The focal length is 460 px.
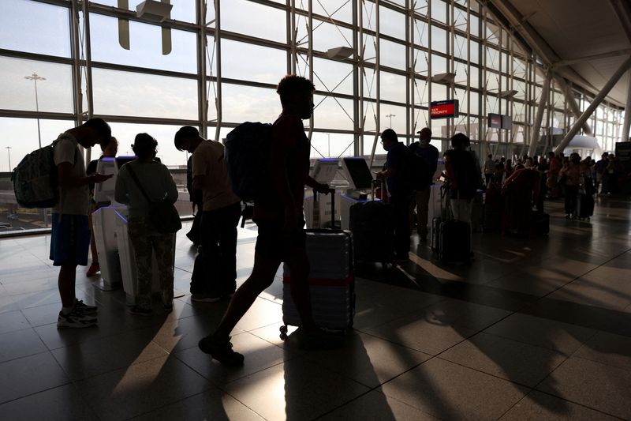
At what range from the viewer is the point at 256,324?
3053 millimetres

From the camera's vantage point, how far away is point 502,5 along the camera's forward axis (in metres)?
19.7

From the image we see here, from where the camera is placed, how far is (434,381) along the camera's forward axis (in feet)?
7.13

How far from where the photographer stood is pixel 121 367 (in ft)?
7.84

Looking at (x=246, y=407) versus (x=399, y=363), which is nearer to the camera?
(x=246, y=407)

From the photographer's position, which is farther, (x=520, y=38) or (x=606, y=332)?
(x=520, y=38)

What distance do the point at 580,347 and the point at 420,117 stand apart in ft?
46.4

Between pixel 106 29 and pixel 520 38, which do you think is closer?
pixel 106 29

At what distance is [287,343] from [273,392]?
2.06 ft

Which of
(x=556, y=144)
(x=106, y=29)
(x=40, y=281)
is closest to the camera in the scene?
(x=40, y=281)

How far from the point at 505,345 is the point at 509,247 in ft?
11.9

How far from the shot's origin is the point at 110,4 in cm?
841

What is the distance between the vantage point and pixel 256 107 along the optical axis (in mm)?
10828

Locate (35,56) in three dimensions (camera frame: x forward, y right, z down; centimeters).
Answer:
(763, -466, -257)

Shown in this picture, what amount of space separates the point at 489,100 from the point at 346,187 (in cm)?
1658

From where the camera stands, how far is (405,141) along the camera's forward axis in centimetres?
1566

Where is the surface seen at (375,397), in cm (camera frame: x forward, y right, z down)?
(203, 26, 83)

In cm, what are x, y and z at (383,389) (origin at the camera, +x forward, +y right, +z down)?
(211, 31, 82)

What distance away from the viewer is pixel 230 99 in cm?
1023

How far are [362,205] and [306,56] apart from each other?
27.5 ft

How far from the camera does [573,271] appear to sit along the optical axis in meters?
4.50

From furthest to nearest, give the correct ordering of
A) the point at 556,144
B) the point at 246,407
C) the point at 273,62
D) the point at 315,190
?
the point at 556,144 → the point at 273,62 → the point at 315,190 → the point at 246,407

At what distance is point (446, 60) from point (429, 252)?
13.7 m
